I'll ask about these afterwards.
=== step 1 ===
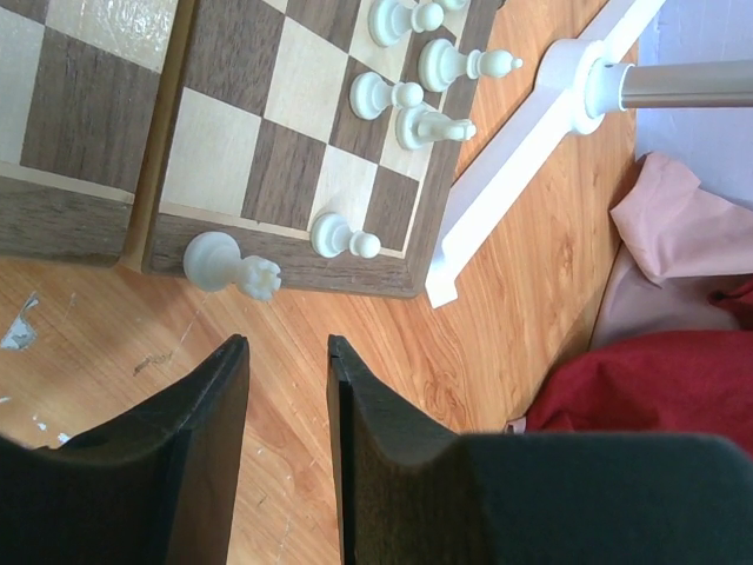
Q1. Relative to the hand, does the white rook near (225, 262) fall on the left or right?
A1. left

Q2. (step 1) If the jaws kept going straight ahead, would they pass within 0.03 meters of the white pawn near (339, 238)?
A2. yes

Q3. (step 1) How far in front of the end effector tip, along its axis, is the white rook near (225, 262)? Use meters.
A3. 0.015 meters

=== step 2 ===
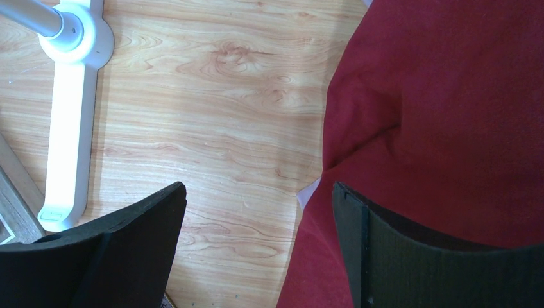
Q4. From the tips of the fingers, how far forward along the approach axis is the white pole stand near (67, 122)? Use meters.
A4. 0.110 meters

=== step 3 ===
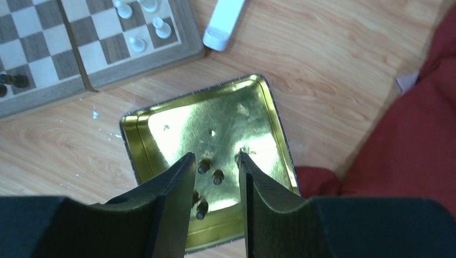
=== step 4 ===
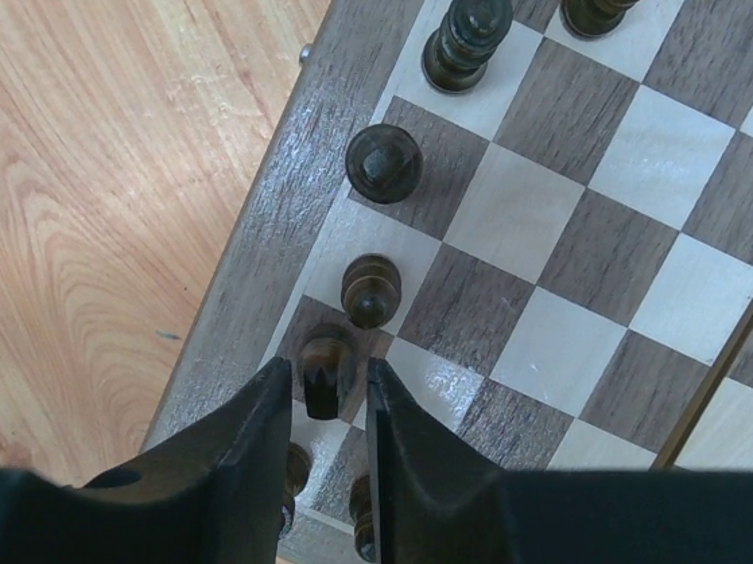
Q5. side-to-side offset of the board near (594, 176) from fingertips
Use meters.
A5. right 0.073 meters

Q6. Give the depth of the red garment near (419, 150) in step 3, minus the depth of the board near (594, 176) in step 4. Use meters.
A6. 0.089 meters

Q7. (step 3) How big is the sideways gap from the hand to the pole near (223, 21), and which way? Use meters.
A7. right 0.002 meters

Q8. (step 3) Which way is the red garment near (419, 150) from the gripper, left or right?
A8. right

